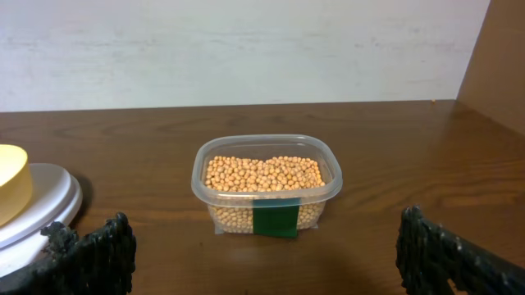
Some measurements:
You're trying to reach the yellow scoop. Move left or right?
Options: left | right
left

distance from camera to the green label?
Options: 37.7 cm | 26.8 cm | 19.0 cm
26.8 cm

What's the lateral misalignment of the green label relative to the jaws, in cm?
right by 1.5 cm

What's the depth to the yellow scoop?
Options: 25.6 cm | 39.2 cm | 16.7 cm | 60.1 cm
25.6 cm

